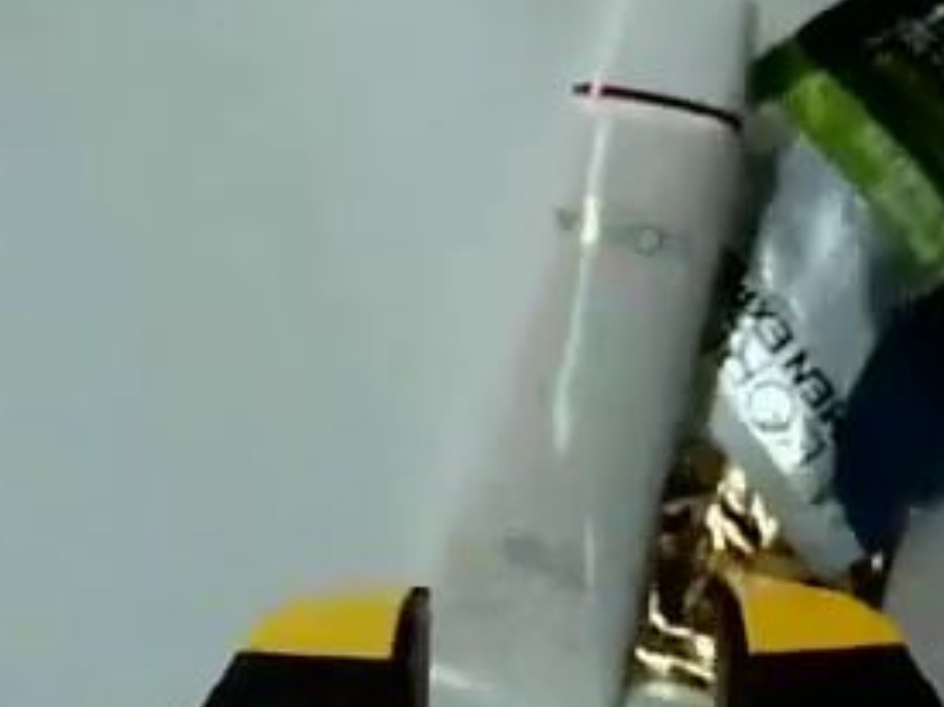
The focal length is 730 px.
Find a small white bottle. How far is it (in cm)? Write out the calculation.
Pixel: (595, 358)
Opposite edges: (527, 337), (694, 376)
Size in the image = √((694 − 527)² + (376 − 337)²) = 171 px
Real size ≈ 3.8 cm
Depth = focal length × real size ÷ size in the image = 730 × 3.8 ÷ 171 = 16.2 cm
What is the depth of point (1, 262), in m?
0.271
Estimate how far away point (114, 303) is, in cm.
23.8
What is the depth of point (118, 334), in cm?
23.4
